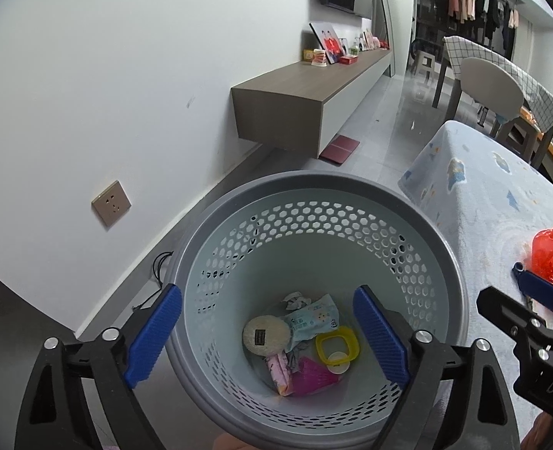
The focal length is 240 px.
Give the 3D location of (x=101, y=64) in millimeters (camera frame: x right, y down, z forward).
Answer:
(-362, -337, 301)

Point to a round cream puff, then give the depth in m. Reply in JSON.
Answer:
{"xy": [266, 337], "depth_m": 0.326}

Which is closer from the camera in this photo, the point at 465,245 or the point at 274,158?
the point at 465,245

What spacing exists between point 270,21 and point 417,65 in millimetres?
3604

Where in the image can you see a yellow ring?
[335, 344]

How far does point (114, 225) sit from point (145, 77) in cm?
37.6

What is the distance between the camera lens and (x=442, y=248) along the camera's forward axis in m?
0.186

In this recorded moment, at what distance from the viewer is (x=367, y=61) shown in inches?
44.84

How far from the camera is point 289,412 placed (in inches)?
7.15

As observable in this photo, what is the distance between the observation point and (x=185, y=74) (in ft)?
1.668

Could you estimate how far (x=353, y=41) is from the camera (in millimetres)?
1396

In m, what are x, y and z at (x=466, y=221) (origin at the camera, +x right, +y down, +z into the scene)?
(0.245, -0.004, 0.231)

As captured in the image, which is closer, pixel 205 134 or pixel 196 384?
pixel 196 384

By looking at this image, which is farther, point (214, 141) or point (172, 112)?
point (214, 141)

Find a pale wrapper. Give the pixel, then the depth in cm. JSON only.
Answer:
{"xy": [314, 317], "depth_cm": 35.8}

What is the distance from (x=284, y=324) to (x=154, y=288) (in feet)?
1.631

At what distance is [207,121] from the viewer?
662 millimetres

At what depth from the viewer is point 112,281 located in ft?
1.780

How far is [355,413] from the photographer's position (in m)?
0.155

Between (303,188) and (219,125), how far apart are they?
580mm

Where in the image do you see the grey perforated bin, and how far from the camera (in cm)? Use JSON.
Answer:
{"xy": [306, 235], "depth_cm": 31.2}
